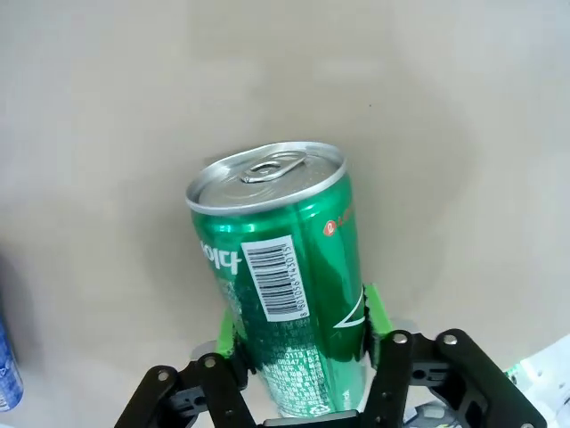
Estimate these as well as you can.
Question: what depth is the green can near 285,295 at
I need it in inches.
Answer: 3.7 in.

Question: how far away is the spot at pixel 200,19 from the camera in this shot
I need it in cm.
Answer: 9.8 cm.

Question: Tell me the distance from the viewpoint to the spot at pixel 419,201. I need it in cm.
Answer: 14.1 cm.

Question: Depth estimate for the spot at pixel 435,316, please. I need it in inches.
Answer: 7.1 in.

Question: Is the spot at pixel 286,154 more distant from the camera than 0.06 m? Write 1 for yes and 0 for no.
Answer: 1

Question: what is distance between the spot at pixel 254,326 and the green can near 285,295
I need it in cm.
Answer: 1.9 cm.

